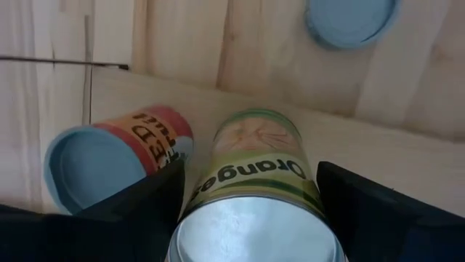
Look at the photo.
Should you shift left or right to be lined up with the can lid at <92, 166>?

Left

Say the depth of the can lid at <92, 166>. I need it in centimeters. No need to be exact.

14 cm

